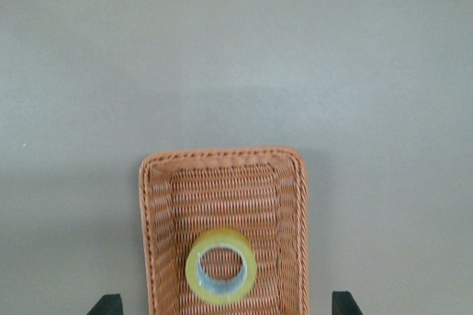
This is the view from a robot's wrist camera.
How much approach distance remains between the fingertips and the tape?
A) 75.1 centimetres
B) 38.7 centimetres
B) 38.7 centimetres
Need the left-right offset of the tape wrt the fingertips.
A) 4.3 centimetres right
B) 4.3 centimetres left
B) 4.3 centimetres left
